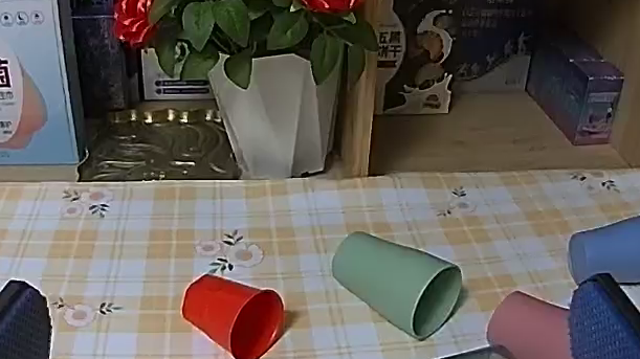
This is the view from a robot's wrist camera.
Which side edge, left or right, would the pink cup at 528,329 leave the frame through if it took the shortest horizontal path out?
right
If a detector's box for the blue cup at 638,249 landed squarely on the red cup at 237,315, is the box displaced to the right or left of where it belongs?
left
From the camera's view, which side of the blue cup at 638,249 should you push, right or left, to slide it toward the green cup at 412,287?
right
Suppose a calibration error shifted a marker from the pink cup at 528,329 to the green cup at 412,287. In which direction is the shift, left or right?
left
